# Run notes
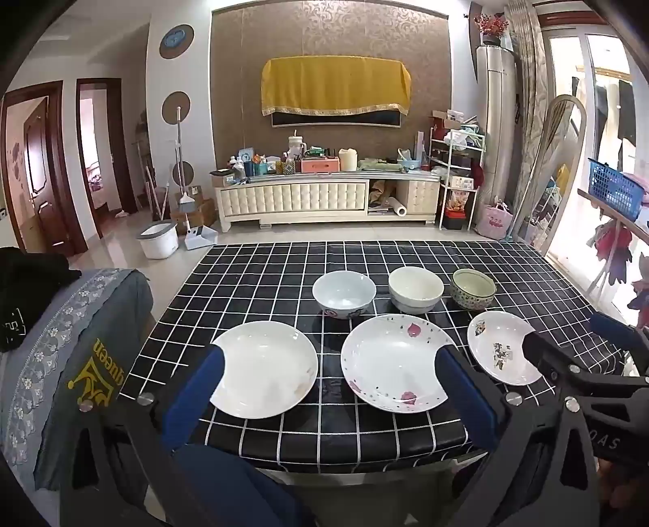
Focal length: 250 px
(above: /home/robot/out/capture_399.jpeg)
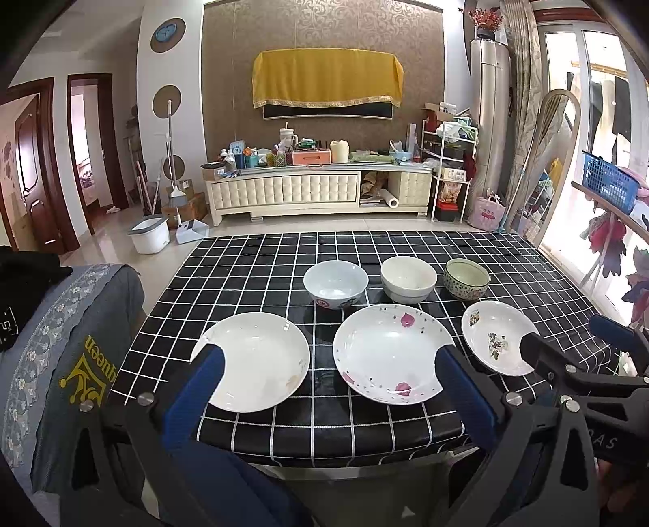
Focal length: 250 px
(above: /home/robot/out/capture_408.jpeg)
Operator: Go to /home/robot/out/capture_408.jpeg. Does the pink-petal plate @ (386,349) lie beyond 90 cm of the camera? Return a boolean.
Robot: false
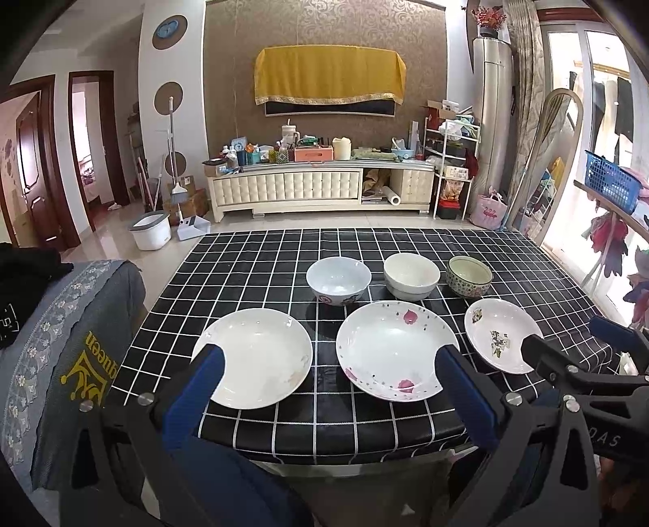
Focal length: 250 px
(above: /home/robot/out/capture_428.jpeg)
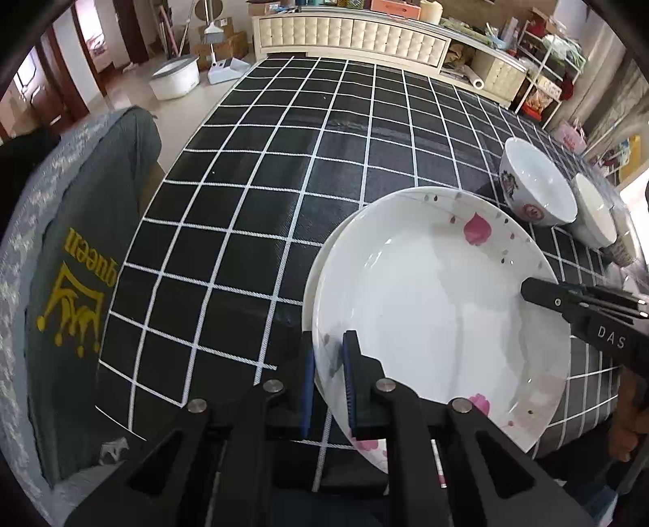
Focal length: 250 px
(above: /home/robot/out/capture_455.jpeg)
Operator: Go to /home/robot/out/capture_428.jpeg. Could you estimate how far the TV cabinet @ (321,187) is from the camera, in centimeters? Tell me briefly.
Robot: Close to 173.1 cm.
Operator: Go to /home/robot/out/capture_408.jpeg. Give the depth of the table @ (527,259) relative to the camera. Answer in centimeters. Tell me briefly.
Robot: Looks like 60.1 cm.
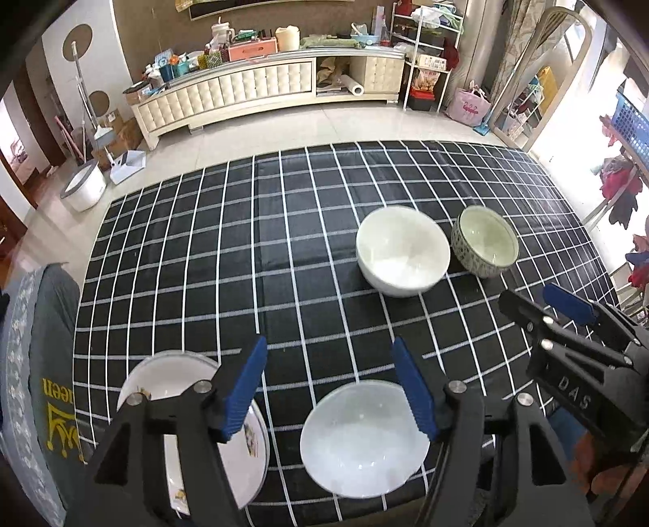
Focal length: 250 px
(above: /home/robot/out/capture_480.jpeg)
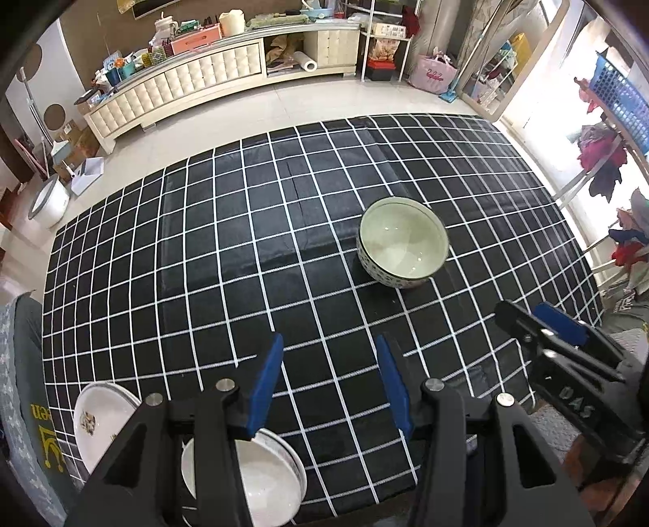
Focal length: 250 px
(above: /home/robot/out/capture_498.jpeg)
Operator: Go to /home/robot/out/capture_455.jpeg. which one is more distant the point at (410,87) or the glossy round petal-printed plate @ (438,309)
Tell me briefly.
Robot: The point at (410,87), I'd say.
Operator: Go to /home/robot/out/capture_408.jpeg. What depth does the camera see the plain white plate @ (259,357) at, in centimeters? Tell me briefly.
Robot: Maybe 35.4 cm.
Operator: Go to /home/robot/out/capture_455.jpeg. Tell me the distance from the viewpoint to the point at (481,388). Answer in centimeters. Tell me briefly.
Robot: 13.4 cm from the camera.
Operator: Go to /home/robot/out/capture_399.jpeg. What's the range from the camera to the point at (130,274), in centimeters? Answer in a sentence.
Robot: The camera is 62.0 cm from the point at (130,274).
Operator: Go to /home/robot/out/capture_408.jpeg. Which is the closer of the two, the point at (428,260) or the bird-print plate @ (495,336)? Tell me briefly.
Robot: The bird-print plate @ (495,336).
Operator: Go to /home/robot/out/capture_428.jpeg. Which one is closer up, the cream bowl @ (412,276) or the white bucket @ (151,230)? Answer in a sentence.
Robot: The cream bowl is nearer.
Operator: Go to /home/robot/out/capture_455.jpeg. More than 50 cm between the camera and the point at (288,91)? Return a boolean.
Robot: false
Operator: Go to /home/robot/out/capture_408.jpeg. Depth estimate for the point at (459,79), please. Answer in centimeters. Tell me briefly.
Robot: Maybe 147.4 cm.
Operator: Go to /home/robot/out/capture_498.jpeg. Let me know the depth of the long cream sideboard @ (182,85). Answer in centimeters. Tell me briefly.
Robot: 91.7 cm from the camera.
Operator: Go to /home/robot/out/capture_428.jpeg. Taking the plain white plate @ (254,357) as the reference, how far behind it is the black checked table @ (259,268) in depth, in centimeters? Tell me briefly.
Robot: Roughly 20.1 cm.
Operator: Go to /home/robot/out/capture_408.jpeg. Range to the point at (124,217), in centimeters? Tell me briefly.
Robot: 220.5 cm, roughly.
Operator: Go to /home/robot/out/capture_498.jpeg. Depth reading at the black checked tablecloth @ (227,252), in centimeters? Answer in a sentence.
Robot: I'd say 30.0 cm.
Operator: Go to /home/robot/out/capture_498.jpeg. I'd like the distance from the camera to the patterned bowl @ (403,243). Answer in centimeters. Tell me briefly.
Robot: Roughly 30.4 cm.
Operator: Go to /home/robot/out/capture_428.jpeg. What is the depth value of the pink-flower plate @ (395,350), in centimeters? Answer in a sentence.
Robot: I'd say 36.1 cm.
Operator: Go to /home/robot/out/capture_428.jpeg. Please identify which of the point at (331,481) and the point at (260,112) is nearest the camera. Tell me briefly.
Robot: Should be the point at (331,481).
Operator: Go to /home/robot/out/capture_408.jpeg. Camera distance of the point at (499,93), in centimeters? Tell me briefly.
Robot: About 122.5 cm from the camera.
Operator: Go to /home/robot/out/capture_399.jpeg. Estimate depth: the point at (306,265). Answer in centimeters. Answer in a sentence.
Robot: The depth is 61.5 cm.
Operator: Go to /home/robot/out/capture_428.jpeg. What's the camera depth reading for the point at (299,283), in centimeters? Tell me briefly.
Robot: 50.5 cm, roughly.
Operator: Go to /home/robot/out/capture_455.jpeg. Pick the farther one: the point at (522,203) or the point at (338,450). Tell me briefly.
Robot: The point at (522,203).
